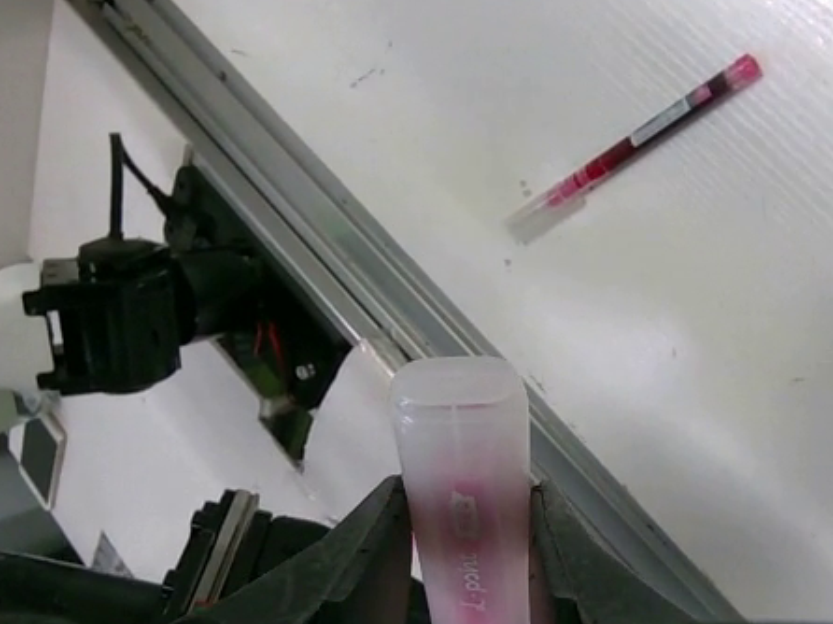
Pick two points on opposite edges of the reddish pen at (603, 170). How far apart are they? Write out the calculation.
True size ≈ 14.2 cm
Edge pixels: (514, 232), (757, 65)
Size in pixels = √((757 − 514)² + (232 − 65)²) = 295 px
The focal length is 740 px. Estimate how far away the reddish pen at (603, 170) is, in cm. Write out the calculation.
Depth = focal length × true size ÷ size in pixels = 740 × 14.2 ÷ 295 = 35.6 cm
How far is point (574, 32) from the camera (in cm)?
33.9
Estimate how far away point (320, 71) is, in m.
0.442
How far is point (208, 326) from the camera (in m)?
0.483
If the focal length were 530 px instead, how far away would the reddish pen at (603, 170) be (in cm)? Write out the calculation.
Depth = focal length × true size ÷ size in pixels = 530 × 14.2 ÷ 295 = 25.5 cm
